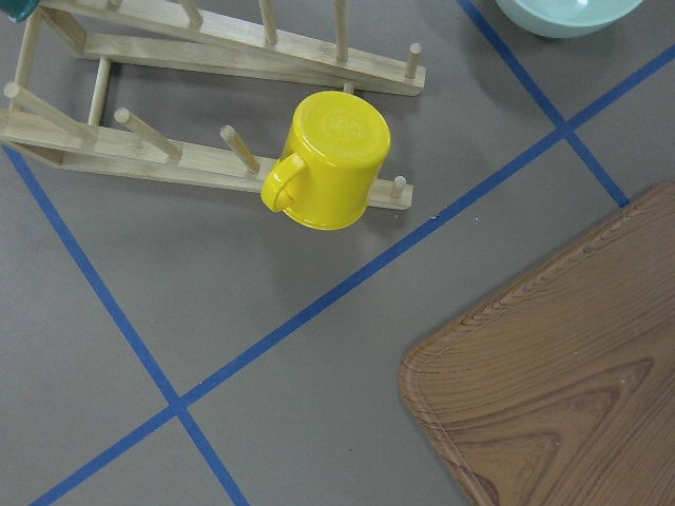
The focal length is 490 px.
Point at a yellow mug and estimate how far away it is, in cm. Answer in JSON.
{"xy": [327, 158], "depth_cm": 30.1}
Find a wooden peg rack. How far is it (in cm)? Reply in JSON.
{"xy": [158, 158], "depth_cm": 35.2}
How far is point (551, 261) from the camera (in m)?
0.399
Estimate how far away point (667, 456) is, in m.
0.384
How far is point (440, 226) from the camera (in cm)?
41.2
